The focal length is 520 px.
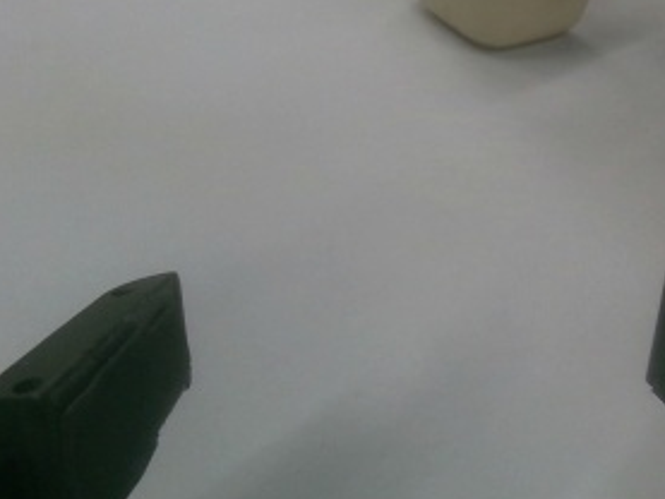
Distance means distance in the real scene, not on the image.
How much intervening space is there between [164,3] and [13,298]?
0.205 meters

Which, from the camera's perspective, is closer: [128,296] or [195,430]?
[128,296]

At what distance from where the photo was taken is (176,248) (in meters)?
0.180

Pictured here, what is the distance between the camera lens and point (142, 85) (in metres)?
0.245

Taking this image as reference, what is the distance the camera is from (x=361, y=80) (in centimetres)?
25.7

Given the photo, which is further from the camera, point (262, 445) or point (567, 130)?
point (567, 130)

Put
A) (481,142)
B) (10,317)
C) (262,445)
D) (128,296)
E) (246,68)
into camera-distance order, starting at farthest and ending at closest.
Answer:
1. (246,68)
2. (481,142)
3. (10,317)
4. (262,445)
5. (128,296)

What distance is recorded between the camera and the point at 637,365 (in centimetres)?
15.4

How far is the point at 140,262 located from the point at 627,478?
158mm

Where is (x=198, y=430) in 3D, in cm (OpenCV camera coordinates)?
(-3.5, 4.8, 13.8)

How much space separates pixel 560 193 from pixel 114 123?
187 millimetres

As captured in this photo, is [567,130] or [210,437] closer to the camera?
[210,437]

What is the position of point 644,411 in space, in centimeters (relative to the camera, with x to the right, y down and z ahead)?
(9.1, 4.7, 14.4)

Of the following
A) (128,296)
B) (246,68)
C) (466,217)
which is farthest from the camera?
(246,68)

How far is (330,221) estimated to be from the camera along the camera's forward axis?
191 mm

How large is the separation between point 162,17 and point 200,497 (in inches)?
9.97

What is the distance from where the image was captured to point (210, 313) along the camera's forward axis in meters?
0.163

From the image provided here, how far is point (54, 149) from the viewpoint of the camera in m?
0.212

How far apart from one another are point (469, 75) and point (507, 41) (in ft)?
0.109

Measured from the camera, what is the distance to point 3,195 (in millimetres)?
194

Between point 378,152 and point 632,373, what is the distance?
0.415 ft

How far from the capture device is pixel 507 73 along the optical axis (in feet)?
0.880

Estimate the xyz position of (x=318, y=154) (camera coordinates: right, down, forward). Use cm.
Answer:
(-0.6, -3.9, 21.6)
